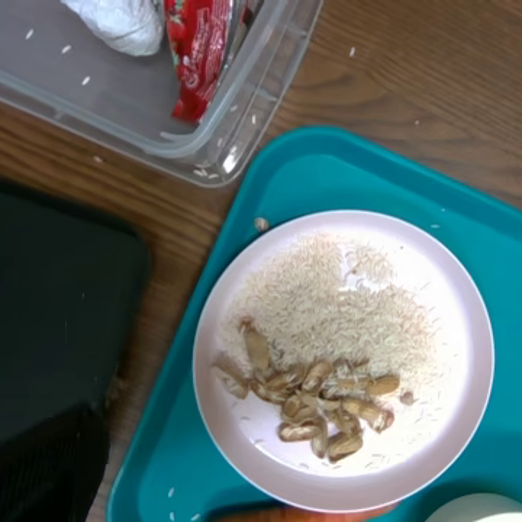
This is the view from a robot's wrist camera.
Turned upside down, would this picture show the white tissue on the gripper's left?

no

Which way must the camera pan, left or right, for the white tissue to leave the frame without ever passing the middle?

right

